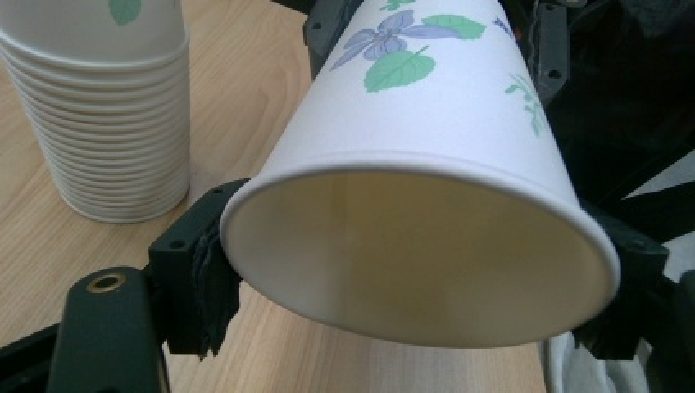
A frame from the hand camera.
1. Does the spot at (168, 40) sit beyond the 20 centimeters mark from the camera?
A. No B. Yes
A
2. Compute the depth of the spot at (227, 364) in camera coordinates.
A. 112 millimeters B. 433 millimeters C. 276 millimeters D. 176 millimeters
D
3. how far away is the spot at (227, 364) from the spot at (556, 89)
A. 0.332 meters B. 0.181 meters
B
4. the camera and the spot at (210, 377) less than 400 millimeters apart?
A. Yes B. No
A
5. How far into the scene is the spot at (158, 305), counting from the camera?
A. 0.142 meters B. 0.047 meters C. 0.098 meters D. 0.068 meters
D
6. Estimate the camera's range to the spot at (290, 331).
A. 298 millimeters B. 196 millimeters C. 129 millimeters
B
